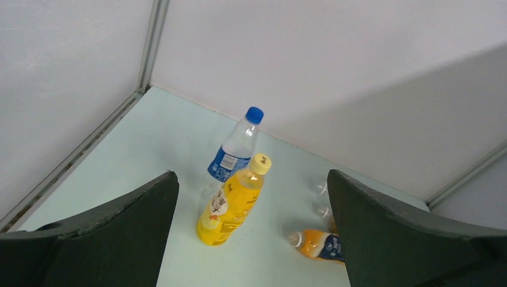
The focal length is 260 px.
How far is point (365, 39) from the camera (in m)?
0.707
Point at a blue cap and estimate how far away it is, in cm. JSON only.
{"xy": [254, 116], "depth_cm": 45.0}
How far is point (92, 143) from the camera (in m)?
0.565
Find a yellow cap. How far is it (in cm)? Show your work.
Position in the image: (261, 161)
Edges: (256, 173), (265, 154)
Apparent size = √((265 − 256)² + (173 − 154)²) = 21 px
Actual size ≈ 3.2 cm
Distance from the camera = focal length × actual size / apparent size = 260 × 3.2 / 21 = 39.6 cm
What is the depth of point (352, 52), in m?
0.730
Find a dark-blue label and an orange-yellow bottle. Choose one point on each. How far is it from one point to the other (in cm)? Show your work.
Dark-blue label: pixel (332, 253), depth ≈ 53.9 cm
Orange-yellow bottle: pixel (231, 203), depth ≈ 40.8 cm
Gap in the image plane ≈ 24.2 cm
Depth gap = 53.9 − 40.8 = 13.1 cm
Straight-line distance = √(gap in the image plane² + depth gap²) = √(24.2² + 13.1²) = 27.5 cm
